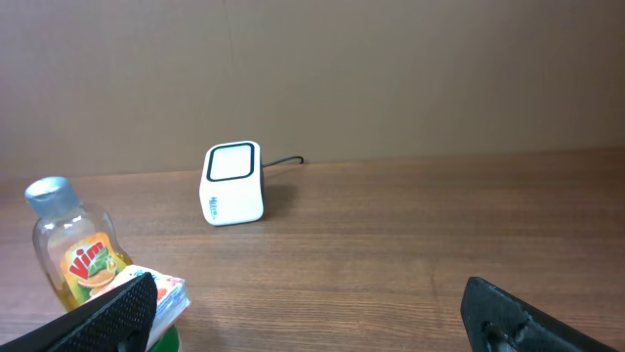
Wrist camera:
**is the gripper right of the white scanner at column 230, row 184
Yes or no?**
Yes.

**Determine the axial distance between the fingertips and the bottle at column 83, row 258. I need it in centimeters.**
14.8 cm.

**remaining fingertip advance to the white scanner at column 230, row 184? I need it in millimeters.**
335 mm.

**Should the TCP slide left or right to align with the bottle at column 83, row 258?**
Left.

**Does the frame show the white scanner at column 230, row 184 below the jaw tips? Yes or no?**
No.

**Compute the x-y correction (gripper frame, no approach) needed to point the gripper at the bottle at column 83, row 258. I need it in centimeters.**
20.0 cm left / 11.1 cm down.

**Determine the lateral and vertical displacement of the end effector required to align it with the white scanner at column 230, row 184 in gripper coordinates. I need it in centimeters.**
11.5 cm left / 12.9 cm down.

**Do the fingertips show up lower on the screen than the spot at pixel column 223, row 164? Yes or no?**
Yes.

